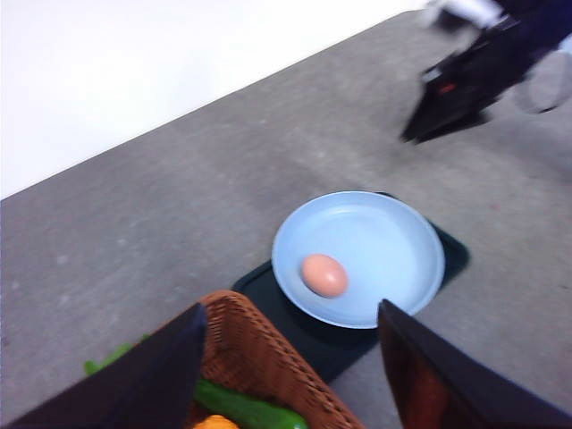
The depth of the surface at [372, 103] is 77.4 centimeters.
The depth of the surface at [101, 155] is 73.5 centimeters.
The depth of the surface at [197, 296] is 50.8 centimeters.
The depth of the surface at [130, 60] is 68.2 centimeters.
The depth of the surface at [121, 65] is 67.8 centimeters.
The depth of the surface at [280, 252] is 51.4 centimeters.
